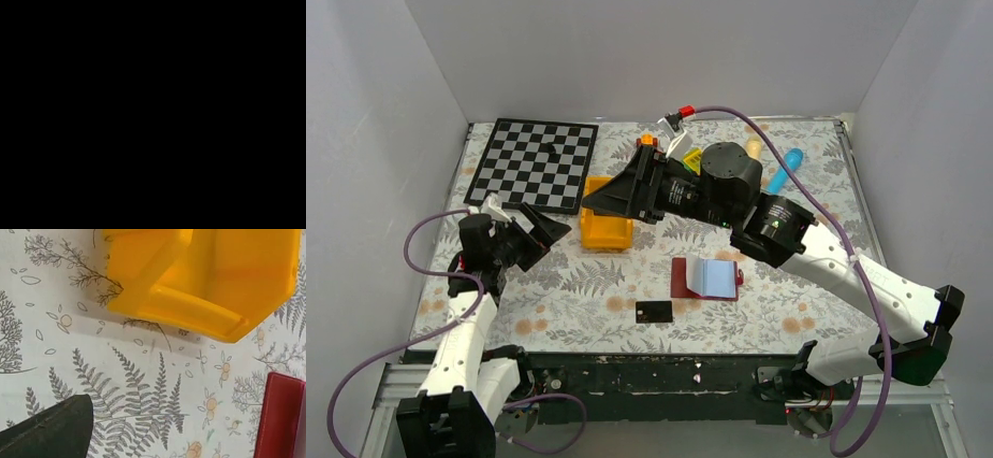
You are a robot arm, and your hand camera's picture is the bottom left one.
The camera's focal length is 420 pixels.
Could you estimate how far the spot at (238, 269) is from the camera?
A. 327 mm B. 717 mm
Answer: A
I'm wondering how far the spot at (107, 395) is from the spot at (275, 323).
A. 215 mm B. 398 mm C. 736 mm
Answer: A
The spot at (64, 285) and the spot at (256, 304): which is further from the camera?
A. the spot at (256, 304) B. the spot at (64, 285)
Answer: A
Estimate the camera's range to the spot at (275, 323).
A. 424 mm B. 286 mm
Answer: A
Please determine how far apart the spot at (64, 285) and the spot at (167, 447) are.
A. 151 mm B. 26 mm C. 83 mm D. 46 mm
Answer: A
